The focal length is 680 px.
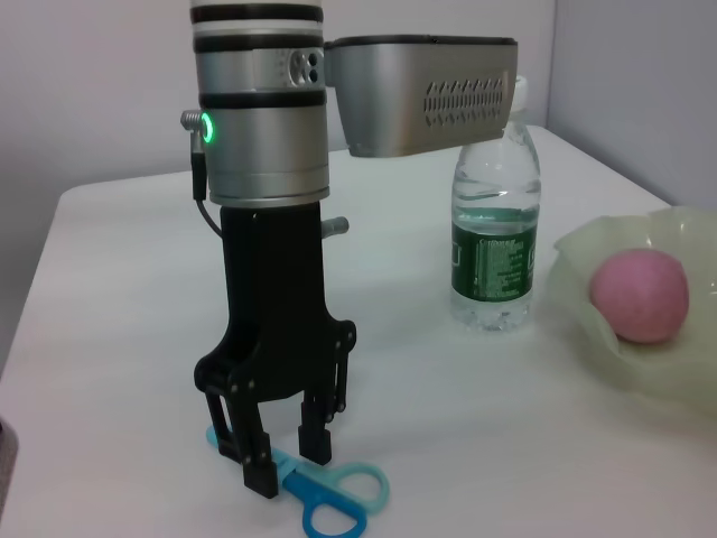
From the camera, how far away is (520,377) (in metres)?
0.461

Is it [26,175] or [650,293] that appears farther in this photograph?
[26,175]

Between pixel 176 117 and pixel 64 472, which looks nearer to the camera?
pixel 64 472

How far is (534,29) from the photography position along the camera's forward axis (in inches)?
33.99

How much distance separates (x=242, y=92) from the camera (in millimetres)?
289

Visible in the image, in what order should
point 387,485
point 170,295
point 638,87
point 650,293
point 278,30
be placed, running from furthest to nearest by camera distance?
point 638,87 > point 170,295 > point 650,293 > point 387,485 > point 278,30

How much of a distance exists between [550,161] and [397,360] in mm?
418

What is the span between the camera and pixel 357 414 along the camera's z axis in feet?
1.428

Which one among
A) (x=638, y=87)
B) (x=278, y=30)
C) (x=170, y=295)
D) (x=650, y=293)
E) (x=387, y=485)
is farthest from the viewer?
(x=638, y=87)

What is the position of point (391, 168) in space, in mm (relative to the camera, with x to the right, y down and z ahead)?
(30, -121, 805)

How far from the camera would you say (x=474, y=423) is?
42.4 cm

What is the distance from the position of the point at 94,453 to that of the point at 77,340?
134 mm

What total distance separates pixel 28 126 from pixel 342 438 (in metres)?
0.560

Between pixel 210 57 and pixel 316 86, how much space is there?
47 mm

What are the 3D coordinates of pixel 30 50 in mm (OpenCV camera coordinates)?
(-353, -232, 722)

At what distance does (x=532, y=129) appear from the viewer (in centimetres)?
90.1

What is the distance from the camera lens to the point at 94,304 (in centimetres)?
56.9

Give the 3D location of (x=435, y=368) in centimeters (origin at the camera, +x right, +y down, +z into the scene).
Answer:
(4.8, 6.8, 47.4)

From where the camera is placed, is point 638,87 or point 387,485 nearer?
point 387,485

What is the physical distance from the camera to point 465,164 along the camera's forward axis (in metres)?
0.460

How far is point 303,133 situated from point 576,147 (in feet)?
2.108

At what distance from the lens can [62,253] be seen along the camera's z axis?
2.130 feet

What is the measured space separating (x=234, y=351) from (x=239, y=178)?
0.083m
